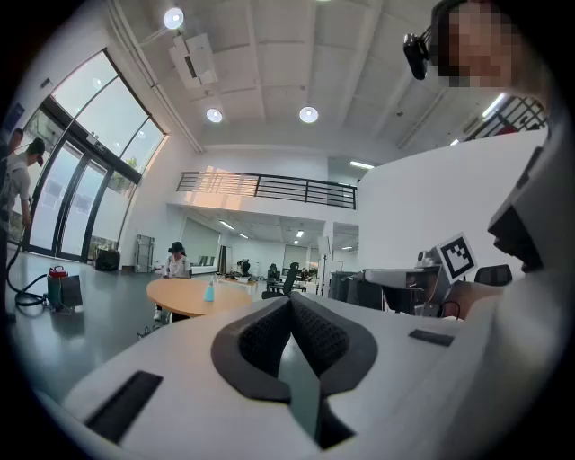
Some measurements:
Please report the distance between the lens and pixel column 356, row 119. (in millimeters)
3940 mm

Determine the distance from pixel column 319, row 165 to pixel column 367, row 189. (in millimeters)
1790 mm

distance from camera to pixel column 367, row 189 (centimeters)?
325.4 cm

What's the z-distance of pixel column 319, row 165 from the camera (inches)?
166.0 in

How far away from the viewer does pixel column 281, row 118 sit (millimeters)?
4217 mm

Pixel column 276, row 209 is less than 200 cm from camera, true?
no

